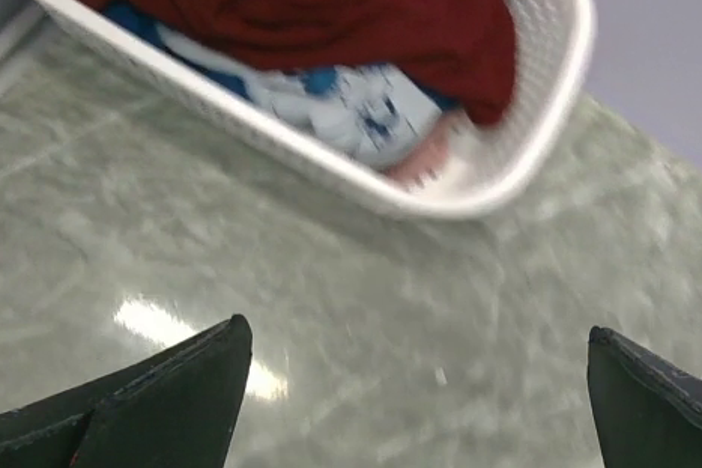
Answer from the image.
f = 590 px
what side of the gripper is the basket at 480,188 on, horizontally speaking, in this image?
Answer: right
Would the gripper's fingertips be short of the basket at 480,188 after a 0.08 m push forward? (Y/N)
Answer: Y
